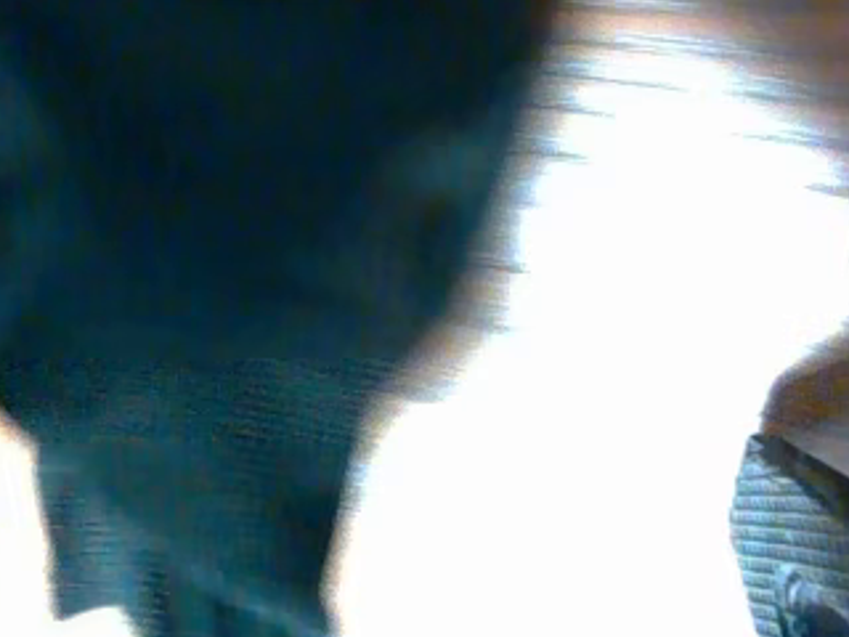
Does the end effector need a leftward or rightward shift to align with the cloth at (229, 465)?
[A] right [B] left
B
